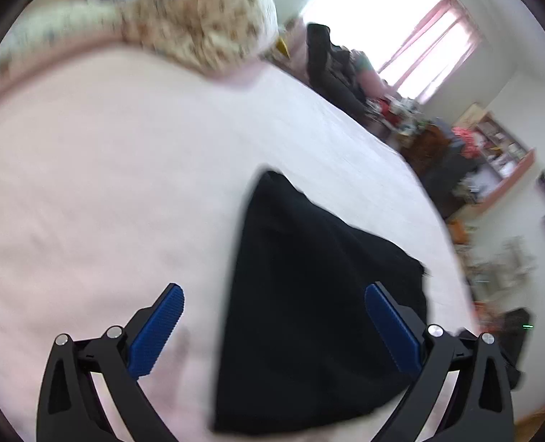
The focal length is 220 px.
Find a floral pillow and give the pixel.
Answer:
(201,22)

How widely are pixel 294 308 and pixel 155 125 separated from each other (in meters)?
0.272

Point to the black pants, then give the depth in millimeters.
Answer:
(312, 298), 186 millimeters

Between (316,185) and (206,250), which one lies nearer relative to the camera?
(206,250)

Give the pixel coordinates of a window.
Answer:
(413, 37)

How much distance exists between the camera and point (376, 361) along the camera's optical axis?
16.5cm

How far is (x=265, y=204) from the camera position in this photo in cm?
22.8

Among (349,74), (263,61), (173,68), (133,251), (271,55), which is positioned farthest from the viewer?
(271,55)

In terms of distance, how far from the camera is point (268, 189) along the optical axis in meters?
0.238

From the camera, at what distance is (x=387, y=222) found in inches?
18.34

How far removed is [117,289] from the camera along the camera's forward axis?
0.121 meters

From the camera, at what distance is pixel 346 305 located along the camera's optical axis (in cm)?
18.5

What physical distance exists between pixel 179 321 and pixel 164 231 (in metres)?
0.076

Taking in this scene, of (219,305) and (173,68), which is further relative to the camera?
(173,68)

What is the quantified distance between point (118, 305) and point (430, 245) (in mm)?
794

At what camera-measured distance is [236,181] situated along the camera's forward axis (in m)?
0.260

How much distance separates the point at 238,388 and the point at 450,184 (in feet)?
7.477

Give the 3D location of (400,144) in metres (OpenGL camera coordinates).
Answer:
(1.316, 0.797, -1.898)

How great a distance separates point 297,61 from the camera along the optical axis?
1.794 m

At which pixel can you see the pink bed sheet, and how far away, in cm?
[114,187], 16.3 cm

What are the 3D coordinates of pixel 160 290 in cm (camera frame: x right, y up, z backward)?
(-8.2, -5.1, -14.0)
